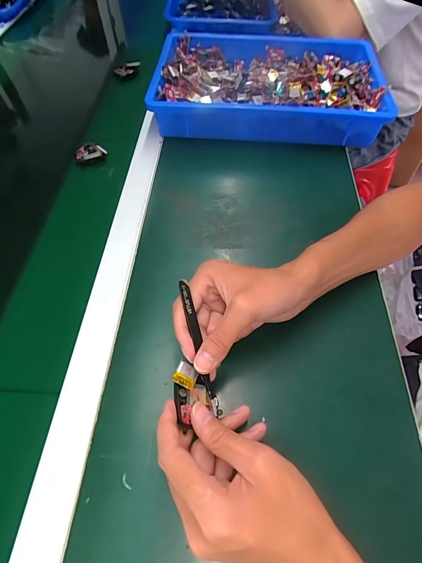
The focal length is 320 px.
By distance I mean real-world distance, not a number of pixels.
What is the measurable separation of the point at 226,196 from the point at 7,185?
1374 millimetres

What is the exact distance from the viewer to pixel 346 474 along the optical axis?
0.270 meters

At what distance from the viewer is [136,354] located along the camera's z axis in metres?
0.333

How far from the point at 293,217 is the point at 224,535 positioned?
36.0cm

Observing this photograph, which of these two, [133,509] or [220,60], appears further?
[220,60]

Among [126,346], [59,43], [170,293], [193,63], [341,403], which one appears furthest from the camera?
[59,43]

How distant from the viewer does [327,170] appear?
487mm

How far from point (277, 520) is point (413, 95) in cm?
94.4

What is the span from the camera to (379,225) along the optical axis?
34.9 cm

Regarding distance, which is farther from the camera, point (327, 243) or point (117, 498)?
point (327, 243)

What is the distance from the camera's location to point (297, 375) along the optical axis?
0.321 meters

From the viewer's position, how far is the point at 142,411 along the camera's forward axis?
307 mm

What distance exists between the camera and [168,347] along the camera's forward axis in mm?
337

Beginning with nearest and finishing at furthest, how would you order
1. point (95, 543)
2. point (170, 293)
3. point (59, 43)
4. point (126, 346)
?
point (95, 543) < point (126, 346) < point (170, 293) < point (59, 43)

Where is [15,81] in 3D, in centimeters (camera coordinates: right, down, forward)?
(-119.6, -122.4, 196.8)

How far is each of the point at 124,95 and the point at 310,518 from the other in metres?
0.794

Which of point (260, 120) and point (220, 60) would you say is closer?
point (260, 120)

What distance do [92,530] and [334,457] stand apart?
0.207 meters

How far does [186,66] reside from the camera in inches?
21.28

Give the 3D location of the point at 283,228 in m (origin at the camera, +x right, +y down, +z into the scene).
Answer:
(0.096, -0.070, 0.427)

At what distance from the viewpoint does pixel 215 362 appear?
268 millimetres

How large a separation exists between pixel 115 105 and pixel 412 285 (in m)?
0.815

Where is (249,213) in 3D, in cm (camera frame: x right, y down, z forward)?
(5.3, -9.5, 44.6)
